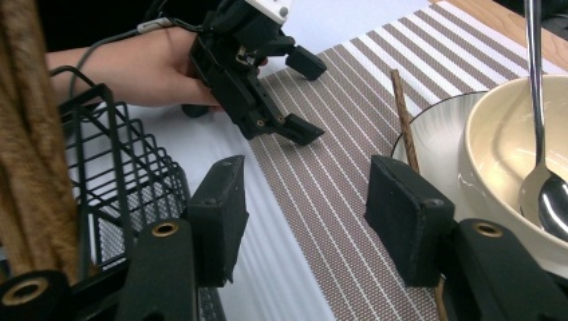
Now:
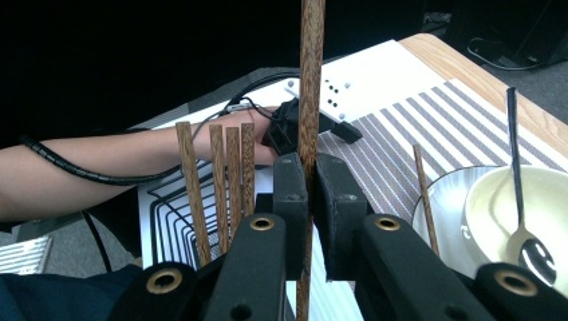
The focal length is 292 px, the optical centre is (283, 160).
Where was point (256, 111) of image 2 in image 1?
[176, 28]
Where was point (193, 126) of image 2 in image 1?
[85, 50]
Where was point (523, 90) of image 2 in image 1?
hidden
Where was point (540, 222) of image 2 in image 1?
[562, 157]
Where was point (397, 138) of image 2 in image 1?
[370, 70]
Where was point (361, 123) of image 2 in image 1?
[326, 56]
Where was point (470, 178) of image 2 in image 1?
[465, 108]
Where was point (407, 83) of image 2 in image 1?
[384, 8]
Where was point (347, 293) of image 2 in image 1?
[302, 267]
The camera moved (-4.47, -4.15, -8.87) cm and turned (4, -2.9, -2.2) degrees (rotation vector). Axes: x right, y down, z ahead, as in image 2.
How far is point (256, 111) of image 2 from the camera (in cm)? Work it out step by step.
Same point in image 1: (176, 28)
Lens distortion: small
Corrected for the turn = (176, 28) rotated by (-4, 2.9, 2.2) degrees = (200, 50)
Shift in y = 50 - 111 = -61 px
Pixels from centre = 50 - 160 = -110 px
Depth = (focal length · move down - pixels from centre · move ahead) / shift = (292 · (-4.15) - (-110) · (-8.87)) / (-61) = (-1211.8 - 975.7) / (-61) = -2187.5 / (-61) = 35.9 cm
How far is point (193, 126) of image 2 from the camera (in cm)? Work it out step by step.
Same point in image 1: (85, 50)
Lens distortion: small
Corrected for the turn = (85, 50) rotated by (-4, 2.9, 2.2) degrees = (114, 69)
Shift in x = 114 - 193 = -79 px
Pixels from centre = 114 - 283 = -169 px
Depth = (focal length · move right - pixels from centre · move ahead) / shift = (292 · (-4.47) - (-169) · (-8.87)) / (-79) = (-1305.24 - 1499.03) / (-79) = -2804.27 / (-79) = 35.5 cm
